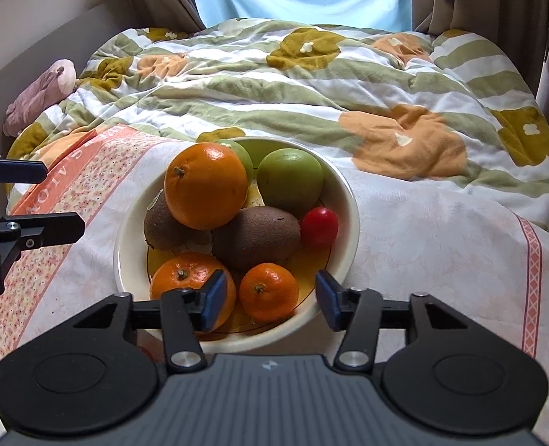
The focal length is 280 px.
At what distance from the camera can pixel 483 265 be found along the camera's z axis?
0.618 ft

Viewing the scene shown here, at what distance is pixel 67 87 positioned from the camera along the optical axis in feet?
2.77

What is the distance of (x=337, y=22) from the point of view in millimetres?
1098

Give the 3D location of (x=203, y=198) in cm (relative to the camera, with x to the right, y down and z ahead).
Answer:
(-4.5, -1.5, 17.7)

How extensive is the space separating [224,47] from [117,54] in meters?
0.57

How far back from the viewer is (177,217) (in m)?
0.19

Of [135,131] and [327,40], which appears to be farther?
[327,40]

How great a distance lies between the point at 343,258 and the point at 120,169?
0.32 m

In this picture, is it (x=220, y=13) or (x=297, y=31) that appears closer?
(x=297, y=31)

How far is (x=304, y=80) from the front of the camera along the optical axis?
0.72m

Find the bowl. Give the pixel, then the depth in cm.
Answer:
(349, 218), 20.1 cm

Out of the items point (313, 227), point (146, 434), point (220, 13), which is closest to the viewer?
point (146, 434)

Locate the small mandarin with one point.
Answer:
(268, 293)

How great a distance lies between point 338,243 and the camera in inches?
8.01

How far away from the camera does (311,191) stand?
0.709 ft

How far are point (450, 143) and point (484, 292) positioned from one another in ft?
1.37

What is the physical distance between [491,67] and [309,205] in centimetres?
84.6

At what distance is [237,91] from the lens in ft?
2.41

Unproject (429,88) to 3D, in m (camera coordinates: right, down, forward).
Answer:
(0.388, -0.328, 0.574)
